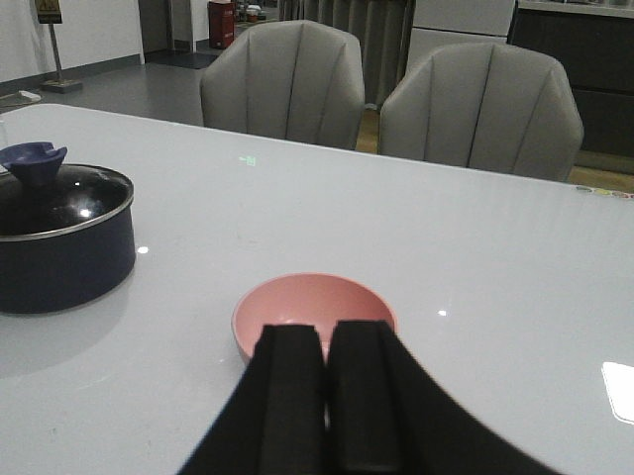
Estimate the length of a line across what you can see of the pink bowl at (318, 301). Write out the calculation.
True size: about 13.6 cm
Edge pixels: (231, 319), (392, 311)
Size in the image = sqrt((392 - 231)^2 + (319 - 311)^2) = 161 px
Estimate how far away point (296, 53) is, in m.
1.41
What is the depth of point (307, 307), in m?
0.46
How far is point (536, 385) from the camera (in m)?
0.43
